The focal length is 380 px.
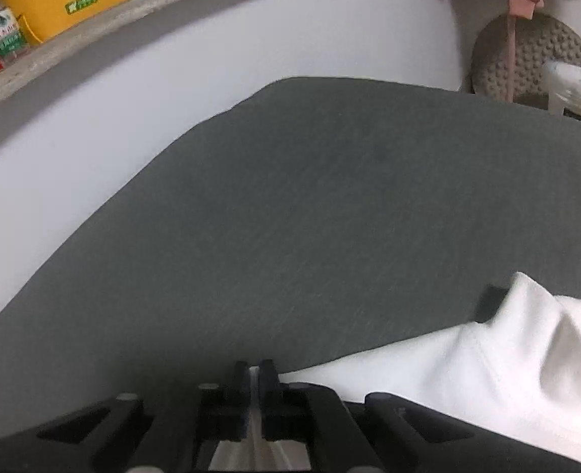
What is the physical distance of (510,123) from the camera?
282 mm

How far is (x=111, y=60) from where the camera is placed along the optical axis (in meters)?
0.291

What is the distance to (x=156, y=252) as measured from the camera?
0.810ft

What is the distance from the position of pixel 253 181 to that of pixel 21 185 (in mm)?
191

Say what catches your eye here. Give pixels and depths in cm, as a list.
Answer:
- shirt (526,384): 12.4 cm
- round knobbly cushion (537,61): 90.5 cm

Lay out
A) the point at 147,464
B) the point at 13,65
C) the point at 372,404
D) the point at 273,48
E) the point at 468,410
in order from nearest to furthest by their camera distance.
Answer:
the point at 147,464 < the point at 372,404 < the point at 468,410 < the point at 13,65 < the point at 273,48

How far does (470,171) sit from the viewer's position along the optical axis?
0.242 metres

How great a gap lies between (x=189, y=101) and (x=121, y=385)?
0.984 feet

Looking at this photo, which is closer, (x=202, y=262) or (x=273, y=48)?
(x=202, y=262)

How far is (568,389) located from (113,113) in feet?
1.247

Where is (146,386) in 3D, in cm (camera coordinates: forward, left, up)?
(17.1, 7.3, -7.5)

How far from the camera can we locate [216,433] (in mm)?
92

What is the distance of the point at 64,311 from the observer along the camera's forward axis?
224mm

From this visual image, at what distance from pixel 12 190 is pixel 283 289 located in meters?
0.233

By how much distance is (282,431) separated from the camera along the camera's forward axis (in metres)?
0.094

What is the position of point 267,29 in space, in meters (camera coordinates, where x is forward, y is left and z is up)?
(0.442, 0.024, 0.273)

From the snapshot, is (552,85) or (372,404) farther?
(552,85)

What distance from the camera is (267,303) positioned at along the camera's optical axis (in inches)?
7.71
